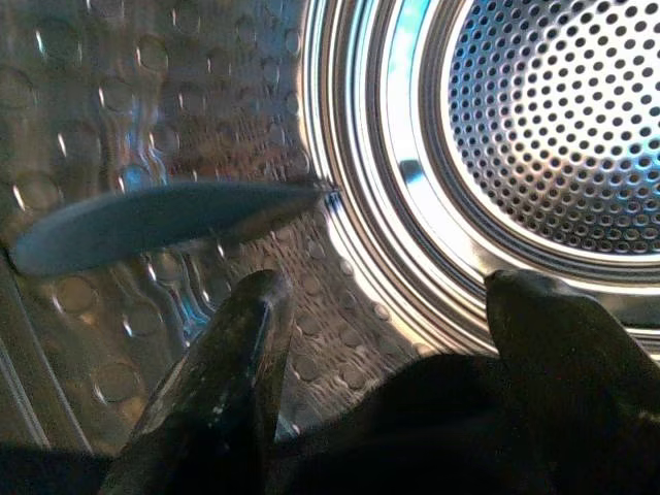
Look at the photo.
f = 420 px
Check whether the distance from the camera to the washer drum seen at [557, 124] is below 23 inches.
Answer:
Yes
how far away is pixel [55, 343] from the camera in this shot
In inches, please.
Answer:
~8.5 inches
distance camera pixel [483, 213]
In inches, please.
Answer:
~18.3 inches
